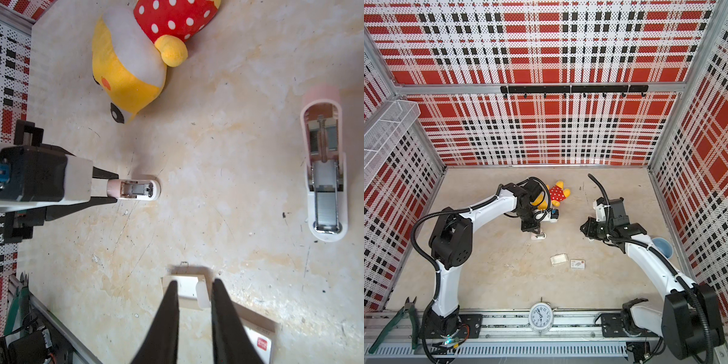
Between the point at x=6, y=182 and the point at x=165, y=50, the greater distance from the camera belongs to the point at x=165, y=50.
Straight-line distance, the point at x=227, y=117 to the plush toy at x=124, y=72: thirteen centimetres.
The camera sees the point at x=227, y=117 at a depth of twenty-three centimetres.
